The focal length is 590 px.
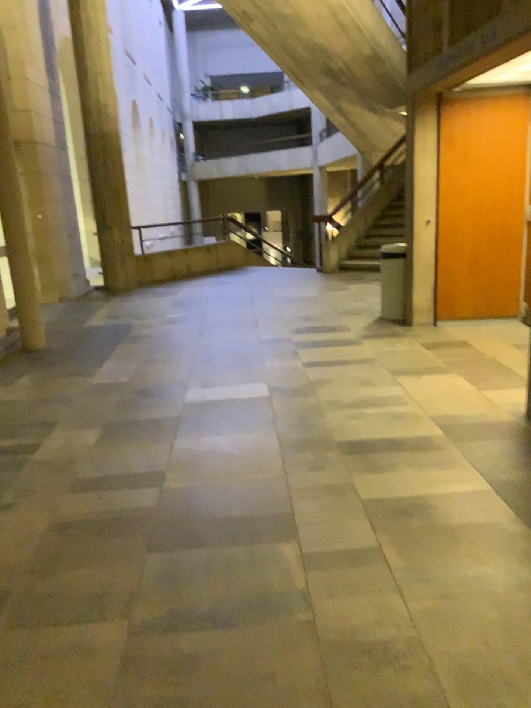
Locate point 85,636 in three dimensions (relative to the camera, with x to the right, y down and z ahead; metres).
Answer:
(-0.57, 0.92, 1.86)

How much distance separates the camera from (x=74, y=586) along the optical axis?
83.3 inches

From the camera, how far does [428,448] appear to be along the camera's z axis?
3084mm

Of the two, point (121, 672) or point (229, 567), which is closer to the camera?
point (121, 672)

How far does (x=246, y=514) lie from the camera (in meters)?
2.53

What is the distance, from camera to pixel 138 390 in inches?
169

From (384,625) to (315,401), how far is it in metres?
2.08

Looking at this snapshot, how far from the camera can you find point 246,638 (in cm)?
183

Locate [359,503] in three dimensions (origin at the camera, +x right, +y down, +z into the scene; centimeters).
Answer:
(42, 69, 257)

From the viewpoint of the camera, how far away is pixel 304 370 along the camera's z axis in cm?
449

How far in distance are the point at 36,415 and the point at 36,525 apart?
4.85 feet

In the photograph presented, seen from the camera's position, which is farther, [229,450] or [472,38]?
[472,38]

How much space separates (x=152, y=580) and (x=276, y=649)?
0.57 meters

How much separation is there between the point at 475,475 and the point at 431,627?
108cm

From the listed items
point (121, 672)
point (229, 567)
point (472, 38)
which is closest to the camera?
point (121, 672)

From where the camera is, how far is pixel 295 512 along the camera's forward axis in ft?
8.30

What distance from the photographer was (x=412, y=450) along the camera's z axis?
3.06 meters

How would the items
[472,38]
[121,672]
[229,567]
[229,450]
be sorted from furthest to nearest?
[472,38] > [229,450] > [229,567] > [121,672]

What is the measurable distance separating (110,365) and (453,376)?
9.08ft

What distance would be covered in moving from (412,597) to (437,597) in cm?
8

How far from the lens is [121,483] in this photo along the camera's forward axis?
287cm

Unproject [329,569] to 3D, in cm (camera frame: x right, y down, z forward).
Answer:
(23, 81, 213)
